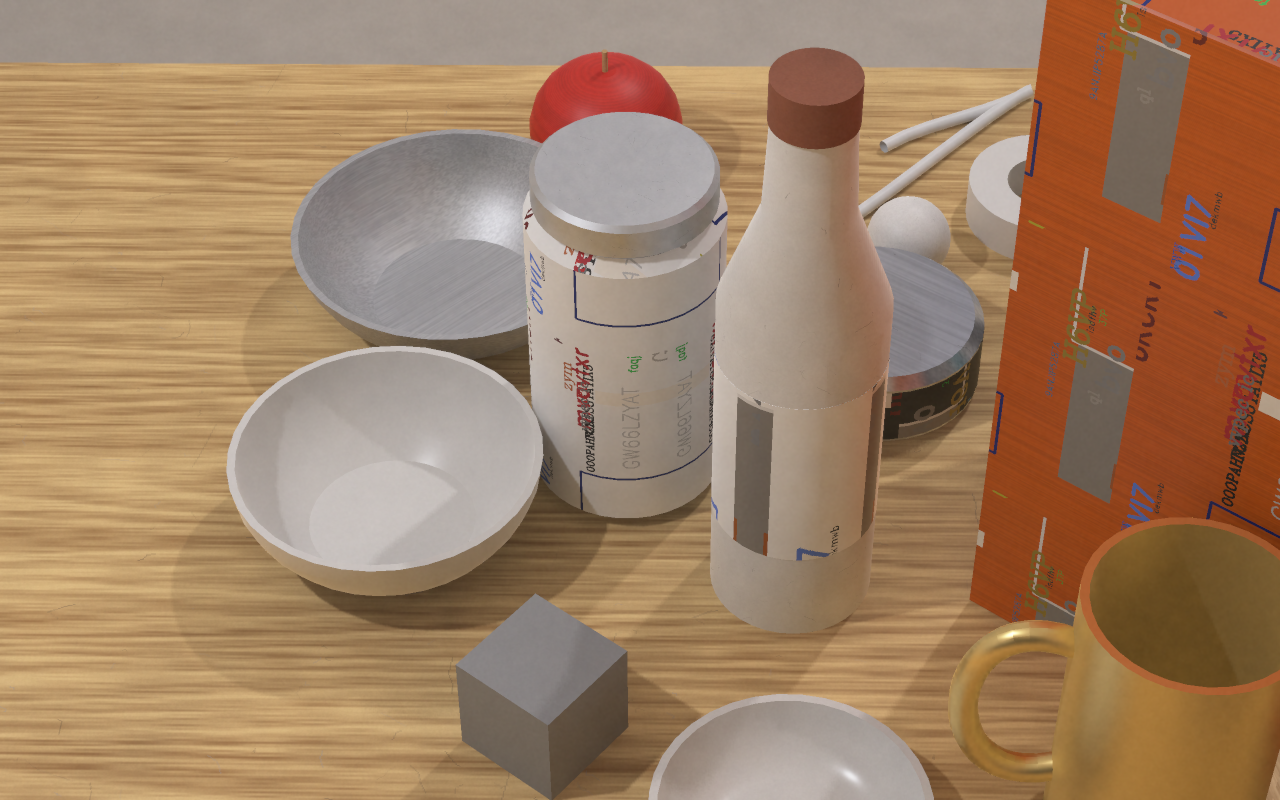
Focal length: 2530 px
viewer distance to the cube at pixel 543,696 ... 85 centimetres
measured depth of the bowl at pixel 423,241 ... 108 centimetres
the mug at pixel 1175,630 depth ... 85 centimetres
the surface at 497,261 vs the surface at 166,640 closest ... the surface at 166,640
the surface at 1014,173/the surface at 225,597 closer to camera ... the surface at 225,597
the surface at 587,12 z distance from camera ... 260 centimetres
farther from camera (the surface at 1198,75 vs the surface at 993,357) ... the surface at 993,357
